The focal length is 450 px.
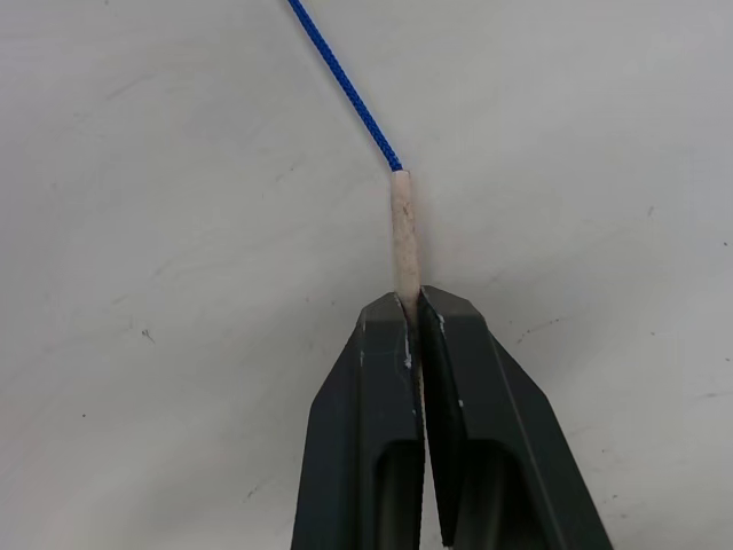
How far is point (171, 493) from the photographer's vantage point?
0.322ft

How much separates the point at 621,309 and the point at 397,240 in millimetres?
54

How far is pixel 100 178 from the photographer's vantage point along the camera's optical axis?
0.328 feet

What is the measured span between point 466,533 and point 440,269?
0.053 meters

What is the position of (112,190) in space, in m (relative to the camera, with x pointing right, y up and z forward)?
(-0.057, 0.018, 0.100)

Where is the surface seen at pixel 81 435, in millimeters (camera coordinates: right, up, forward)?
(-63, -37, 99)

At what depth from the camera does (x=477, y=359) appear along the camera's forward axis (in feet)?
0.226

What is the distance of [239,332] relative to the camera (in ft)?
0.328

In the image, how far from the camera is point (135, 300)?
100 mm

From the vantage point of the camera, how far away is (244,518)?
0.097 m

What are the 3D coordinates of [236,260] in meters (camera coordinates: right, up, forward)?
(-0.029, 0.002, 0.101)

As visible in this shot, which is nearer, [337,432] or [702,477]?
[337,432]

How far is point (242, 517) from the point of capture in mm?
98

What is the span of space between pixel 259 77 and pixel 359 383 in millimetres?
75

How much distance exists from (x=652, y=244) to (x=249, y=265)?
0.093 meters

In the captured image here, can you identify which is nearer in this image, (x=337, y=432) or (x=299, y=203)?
(x=337, y=432)

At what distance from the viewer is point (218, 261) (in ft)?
0.331

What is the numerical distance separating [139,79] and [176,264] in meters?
0.043

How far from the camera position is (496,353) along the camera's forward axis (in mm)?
70

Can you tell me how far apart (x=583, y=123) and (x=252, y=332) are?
91 mm

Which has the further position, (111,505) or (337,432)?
(111,505)
